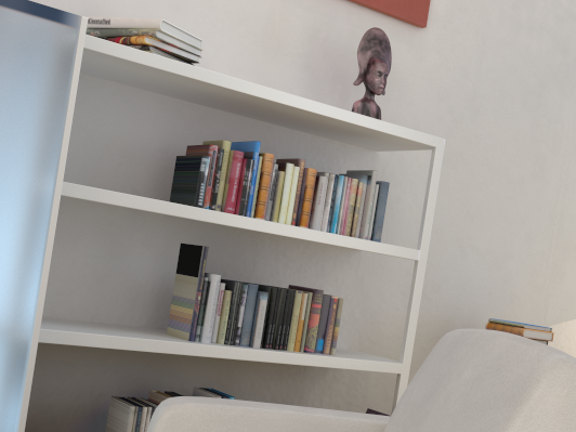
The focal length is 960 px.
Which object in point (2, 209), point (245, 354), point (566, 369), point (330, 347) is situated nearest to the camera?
point (566, 369)

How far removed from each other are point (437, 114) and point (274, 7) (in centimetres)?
96

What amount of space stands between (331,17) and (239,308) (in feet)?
4.53

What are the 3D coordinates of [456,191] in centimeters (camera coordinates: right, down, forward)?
(80, -12, 454)

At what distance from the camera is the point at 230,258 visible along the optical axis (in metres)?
3.92

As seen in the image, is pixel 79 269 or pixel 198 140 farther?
pixel 198 140

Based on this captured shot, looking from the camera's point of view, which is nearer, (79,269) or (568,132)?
(79,269)

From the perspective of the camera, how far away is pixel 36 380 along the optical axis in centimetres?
353

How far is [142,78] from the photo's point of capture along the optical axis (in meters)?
3.48

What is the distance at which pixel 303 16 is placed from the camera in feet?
13.4

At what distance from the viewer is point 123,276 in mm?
3690

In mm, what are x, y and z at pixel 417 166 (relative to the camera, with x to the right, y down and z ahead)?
(595, -229, 4411)

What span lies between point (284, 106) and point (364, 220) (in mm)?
574

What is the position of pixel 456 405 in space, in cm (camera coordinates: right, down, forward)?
(37, 42, 206)

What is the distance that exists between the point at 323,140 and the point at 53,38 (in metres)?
1.54

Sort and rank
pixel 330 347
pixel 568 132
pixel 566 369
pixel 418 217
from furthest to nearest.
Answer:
1. pixel 568 132
2. pixel 418 217
3. pixel 330 347
4. pixel 566 369

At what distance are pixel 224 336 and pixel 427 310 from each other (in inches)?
52.5

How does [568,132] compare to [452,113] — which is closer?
[452,113]

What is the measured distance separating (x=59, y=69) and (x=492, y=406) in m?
1.62

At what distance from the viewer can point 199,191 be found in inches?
133

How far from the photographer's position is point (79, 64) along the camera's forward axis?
113 inches

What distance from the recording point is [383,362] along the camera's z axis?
3771 millimetres

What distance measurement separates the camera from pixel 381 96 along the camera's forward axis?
429 cm
